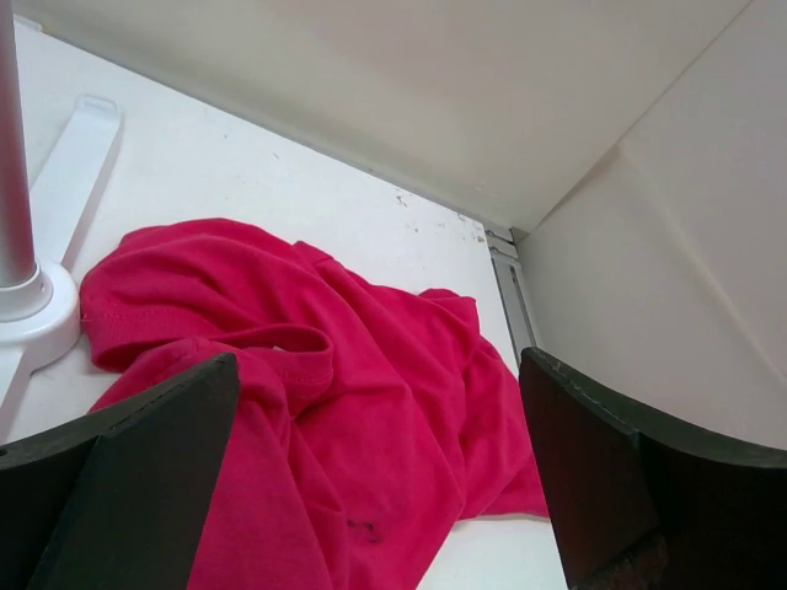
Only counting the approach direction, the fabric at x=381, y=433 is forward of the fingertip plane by 3 cm.
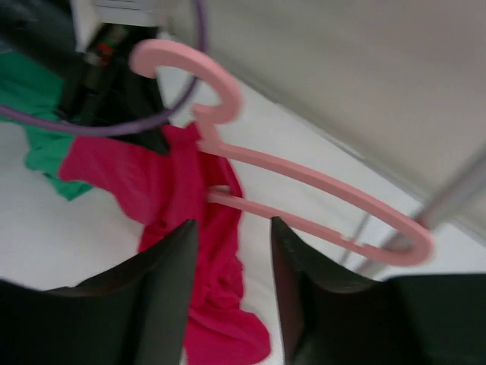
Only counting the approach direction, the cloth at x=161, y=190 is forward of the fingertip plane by 14 cm.
